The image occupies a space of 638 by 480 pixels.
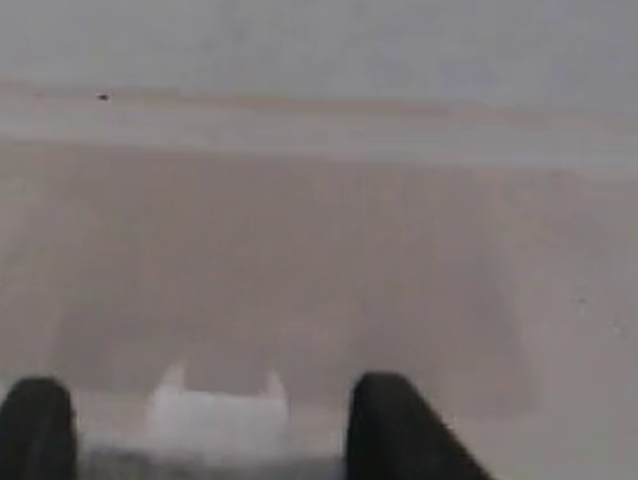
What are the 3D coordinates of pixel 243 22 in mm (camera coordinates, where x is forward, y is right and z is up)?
(115, -8, 22)

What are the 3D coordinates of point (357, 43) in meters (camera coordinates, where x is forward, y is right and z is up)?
(0.117, 0.004, 0.020)

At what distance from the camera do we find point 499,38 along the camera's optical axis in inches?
4.59

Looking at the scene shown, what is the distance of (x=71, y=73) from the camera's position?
118mm

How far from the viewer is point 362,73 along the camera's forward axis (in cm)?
11.9

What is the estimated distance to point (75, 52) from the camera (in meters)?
0.117

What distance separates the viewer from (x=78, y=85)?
0.391 feet

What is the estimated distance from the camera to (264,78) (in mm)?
119

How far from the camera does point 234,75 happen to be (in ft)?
0.391

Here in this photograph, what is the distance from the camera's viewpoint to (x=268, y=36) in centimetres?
11.6

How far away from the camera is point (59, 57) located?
4.63 inches
